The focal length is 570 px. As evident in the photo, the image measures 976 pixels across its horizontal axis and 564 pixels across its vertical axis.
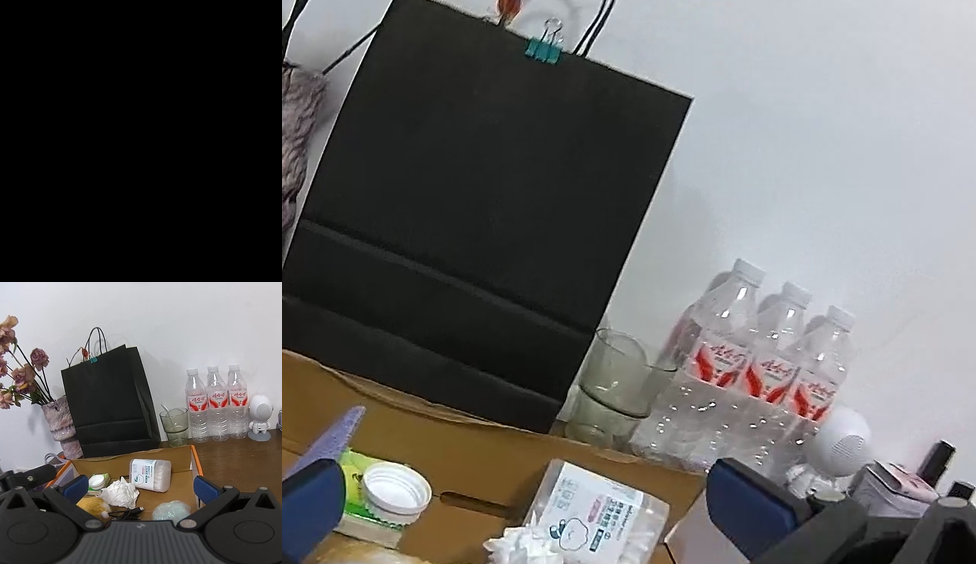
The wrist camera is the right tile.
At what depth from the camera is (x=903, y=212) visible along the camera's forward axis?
23.99 inches

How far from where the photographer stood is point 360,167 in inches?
15.34

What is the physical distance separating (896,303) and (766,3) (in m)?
0.37

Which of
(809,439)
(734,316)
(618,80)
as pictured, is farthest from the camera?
(809,439)

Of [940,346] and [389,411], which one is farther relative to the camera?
[940,346]

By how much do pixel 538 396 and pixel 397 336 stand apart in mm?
123

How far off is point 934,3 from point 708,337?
1.642 ft

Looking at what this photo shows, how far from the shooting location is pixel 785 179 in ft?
1.88

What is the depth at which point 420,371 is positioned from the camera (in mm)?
427

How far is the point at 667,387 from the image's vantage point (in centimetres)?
55.2

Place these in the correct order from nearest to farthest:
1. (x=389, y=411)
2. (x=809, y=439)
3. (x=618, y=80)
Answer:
(x=389, y=411)
(x=618, y=80)
(x=809, y=439)

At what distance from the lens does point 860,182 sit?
0.59m

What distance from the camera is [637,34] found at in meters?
0.51

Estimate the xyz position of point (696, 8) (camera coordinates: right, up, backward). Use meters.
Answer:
(0.076, 0.271, -0.516)

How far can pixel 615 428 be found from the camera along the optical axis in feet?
1.75

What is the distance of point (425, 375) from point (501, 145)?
192 millimetres

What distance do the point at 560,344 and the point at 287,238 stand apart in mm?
280

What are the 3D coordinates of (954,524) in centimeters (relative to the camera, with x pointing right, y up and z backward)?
(6.0, -4.0, -8.2)

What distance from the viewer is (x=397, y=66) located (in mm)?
383

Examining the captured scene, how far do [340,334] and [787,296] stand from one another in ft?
1.40

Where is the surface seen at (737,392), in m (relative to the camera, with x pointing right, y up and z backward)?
(0.111, -0.108, -0.557)

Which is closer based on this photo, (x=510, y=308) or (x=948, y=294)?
(x=510, y=308)

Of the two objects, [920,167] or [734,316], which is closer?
[734,316]
